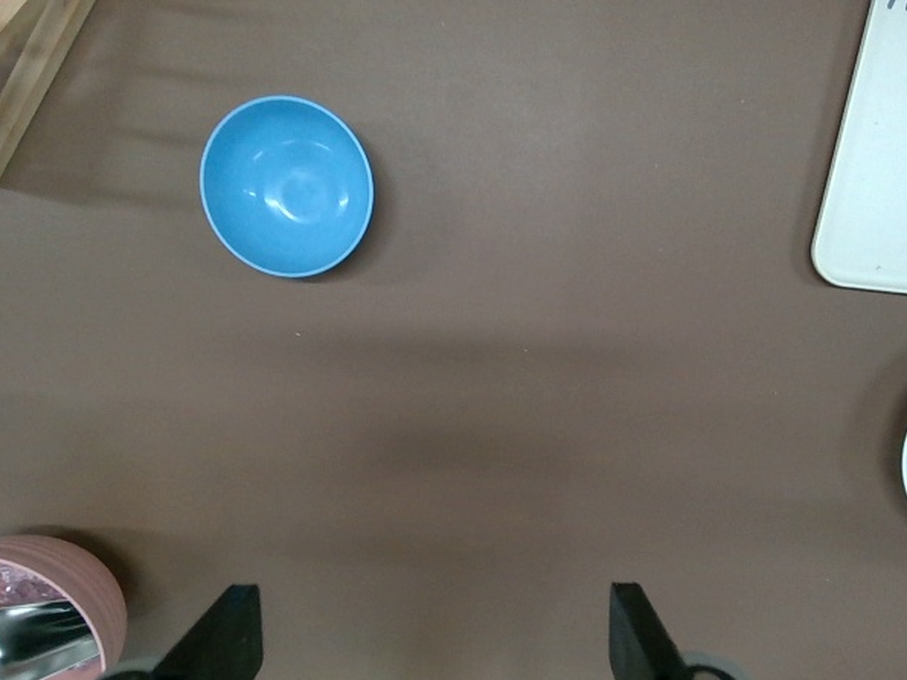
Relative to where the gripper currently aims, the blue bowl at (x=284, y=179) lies 147 mm left and 193 mm up.
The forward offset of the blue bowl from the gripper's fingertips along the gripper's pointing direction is 339 mm.
